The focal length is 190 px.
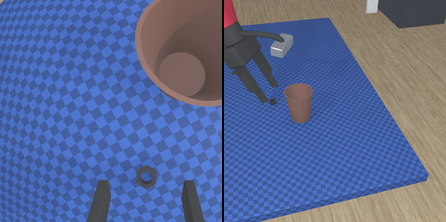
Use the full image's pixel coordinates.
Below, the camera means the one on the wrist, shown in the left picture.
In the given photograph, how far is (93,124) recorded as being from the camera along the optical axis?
195 millimetres

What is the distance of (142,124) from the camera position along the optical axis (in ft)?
0.604

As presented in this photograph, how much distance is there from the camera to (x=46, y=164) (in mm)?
207

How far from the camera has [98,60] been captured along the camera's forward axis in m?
0.197

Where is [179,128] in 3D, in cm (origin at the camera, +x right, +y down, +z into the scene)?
(6.6, 1.6, 17.6)

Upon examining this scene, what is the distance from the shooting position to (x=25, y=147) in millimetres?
215

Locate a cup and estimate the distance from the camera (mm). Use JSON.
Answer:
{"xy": [198, 47], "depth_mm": 152}

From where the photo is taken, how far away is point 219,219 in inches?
6.29

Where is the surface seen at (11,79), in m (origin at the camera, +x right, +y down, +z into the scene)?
(-0.127, -0.043, 0.223)

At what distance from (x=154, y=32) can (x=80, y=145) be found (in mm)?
132

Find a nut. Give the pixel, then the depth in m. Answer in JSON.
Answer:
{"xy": [144, 182], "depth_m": 0.176}

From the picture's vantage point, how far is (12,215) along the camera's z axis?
0.221 m

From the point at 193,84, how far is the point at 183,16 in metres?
0.073

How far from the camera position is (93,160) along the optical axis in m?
0.194
